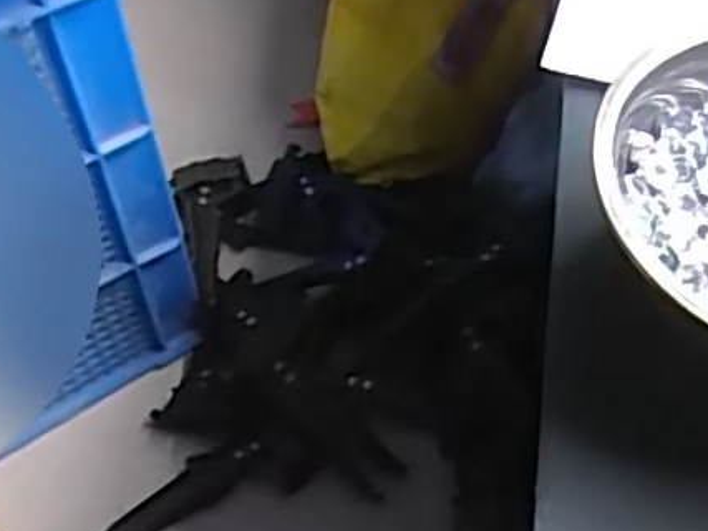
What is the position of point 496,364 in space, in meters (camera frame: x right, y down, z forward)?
(0.137, 0.093, 0.965)

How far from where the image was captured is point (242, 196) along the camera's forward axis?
3.767 ft

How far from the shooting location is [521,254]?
956mm

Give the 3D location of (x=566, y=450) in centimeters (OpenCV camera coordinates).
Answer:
(8.3, 7.2, 39.6)

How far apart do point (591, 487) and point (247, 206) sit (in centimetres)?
80.5

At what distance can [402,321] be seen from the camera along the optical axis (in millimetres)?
1019

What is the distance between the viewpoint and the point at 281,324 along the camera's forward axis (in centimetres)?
103.3

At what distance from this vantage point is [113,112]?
0.824m

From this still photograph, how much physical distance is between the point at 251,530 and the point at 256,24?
655mm

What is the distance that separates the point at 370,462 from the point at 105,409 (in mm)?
265

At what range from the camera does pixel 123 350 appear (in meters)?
1.049

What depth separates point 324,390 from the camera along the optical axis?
100.3 cm

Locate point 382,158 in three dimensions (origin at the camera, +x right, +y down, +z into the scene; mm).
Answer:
(33, -116, 1100)

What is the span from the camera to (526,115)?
102.4 cm

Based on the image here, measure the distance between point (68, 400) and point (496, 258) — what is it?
0.436 meters

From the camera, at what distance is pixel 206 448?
101.2 centimetres

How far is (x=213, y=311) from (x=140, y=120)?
262 mm
